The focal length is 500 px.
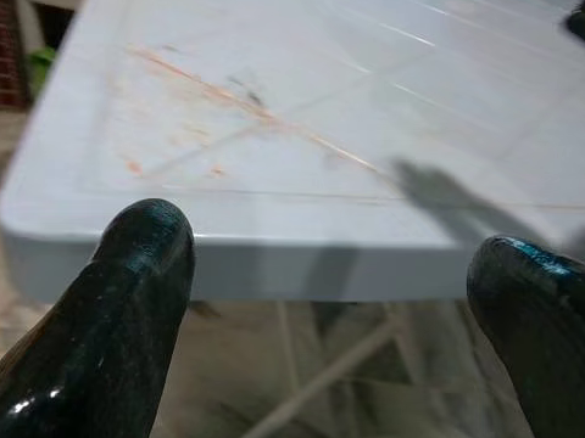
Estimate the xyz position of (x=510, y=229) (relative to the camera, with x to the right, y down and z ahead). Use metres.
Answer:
(0.115, 0.006, 0.258)

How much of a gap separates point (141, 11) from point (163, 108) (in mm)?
139

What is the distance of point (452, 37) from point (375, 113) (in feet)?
0.64

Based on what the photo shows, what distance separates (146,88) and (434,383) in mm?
884

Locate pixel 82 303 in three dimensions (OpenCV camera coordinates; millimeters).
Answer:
(-28, 11, 66)

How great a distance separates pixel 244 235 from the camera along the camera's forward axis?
8.61 inches

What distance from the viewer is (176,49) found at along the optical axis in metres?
0.34

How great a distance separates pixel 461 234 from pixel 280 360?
0.77 m

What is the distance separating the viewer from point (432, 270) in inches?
9.54

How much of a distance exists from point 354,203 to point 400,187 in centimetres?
3.3

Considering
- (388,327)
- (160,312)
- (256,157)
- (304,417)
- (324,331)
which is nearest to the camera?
(160,312)

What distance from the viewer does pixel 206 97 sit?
29.8cm

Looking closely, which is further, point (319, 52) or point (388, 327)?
point (388, 327)

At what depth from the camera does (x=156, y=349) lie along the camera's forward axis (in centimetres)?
7.9

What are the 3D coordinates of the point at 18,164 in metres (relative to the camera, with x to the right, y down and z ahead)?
(-0.126, -0.025, 0.229)

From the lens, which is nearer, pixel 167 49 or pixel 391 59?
pixel 167 49

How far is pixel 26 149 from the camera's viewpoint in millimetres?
237

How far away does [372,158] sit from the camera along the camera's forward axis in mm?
282

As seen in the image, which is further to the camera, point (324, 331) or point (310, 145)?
point (324, 331)

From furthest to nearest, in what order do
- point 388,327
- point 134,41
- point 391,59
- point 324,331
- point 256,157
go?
1. point 324,331
2. point 388,327
3. point 391,59
4. point 134,41
5. point 256,157

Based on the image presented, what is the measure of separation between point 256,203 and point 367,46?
0.23 metres

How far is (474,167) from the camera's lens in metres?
0.29

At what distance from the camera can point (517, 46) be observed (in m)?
0.47
